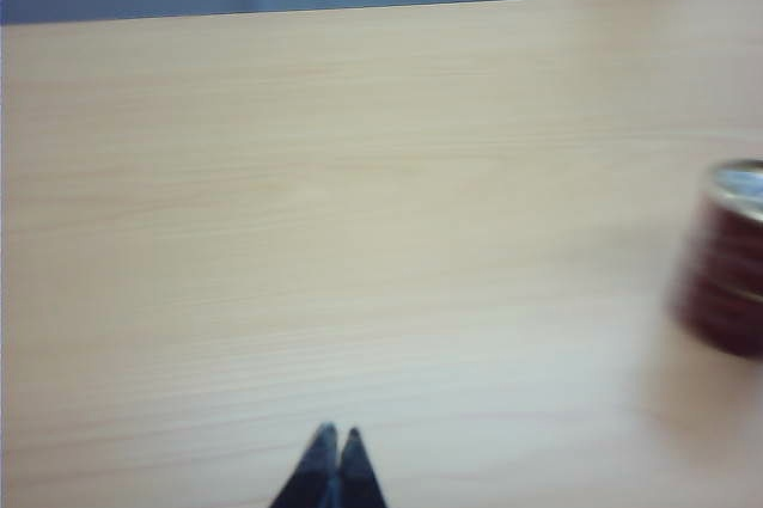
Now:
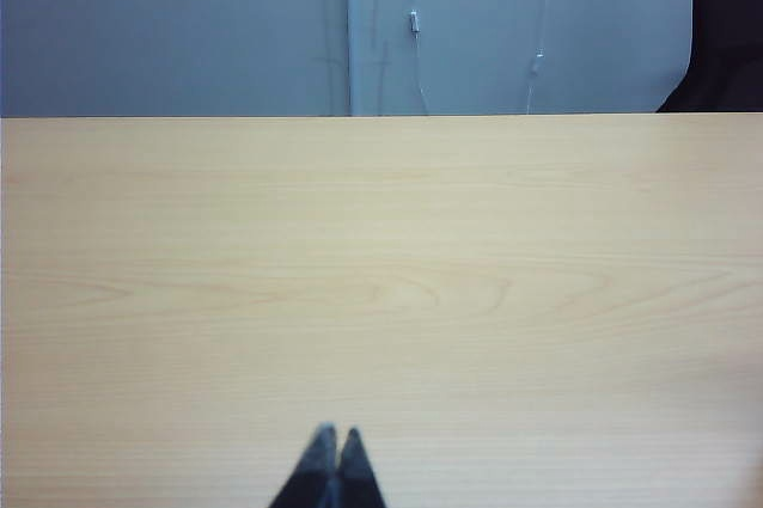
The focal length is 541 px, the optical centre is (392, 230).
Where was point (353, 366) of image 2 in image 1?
[262, 266]
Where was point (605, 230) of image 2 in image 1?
[514, 112]
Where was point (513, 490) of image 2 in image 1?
[429, 360]
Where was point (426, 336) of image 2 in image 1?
[337, 230]
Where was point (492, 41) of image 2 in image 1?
out of view
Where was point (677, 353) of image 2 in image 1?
[582, 219]
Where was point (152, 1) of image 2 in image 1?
out of view
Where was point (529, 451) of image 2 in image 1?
[443, 323]
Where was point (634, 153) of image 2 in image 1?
[541, 37]
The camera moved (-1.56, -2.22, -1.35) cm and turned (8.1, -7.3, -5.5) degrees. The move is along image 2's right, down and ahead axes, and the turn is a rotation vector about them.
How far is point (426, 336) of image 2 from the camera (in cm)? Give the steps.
In image 1: (337, 230)
Lens distortion: small
Corrected for the turn = (337, 230) rotated by (-8.1, 7.3, 5.5) degrees = (402, 305)
Shift in y = 305 - 336 = -31 px
Pixels from centre = 305 - 230 = 75 px
Depth = (focal length · move down - pixels from centre · move ahead) / shift = (541 · (-2.22) - 75 · (-1.35)) / (-31) = (-1201.02 - (-101.25)) / (-31) = -1099.77 / (-31) = 35.5 cm
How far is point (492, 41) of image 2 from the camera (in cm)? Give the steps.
In image 1: out of view, so can't triangulate
Estimated depth ≈ 203.1 cm
